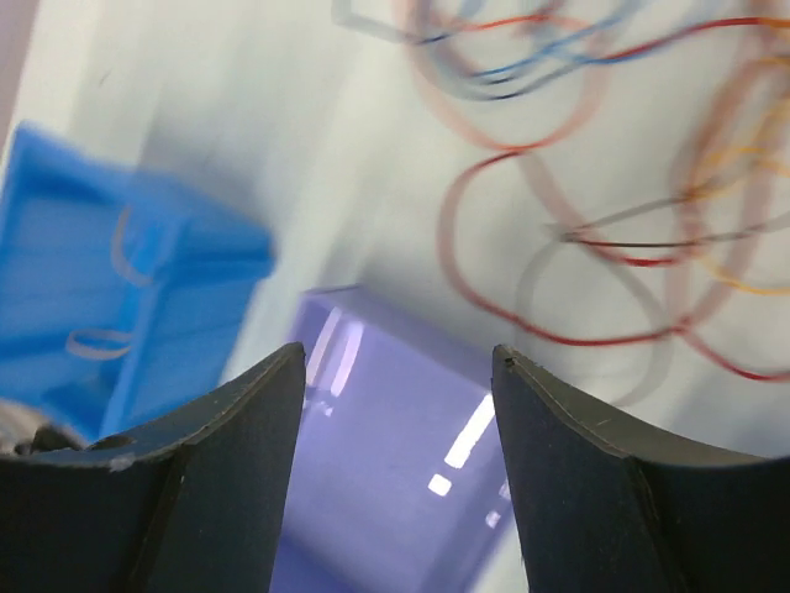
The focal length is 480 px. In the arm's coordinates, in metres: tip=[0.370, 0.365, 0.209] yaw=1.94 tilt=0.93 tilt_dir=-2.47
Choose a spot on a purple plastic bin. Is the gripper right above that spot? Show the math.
Purple plastic bin: pixel (399, 500)
Going straight down, the gripper lands at: (502, 318)
Gap right in the image ≈ -0.076 m
Gap up in the image ≈ -0.137 m
Image right, in the arm's axes = (cos(yaw), sin(yaw)) = (cos(1.94), sin(1.94)) = (-0.361, 0.933)
Image up, in the arm's axes = (-sin(yaw), cos(yaw)) = (-0.933, -0.361)
Move = gap right · image right + gap up · image up = -0.076 · (-0.361, 0.933) + (-0.137) · (-0.933, -0.361) = (0.155, -0.021) m
Goal = tip + move = (0.370, 0.365) + (0.155, -0.021) = (0.525, 0.344) m
Length of the move = √(0.155² + (-0.021)²) = 0.156 m
Lined up (within 0.02 m)? 0.156 ≥ 0.02, so no
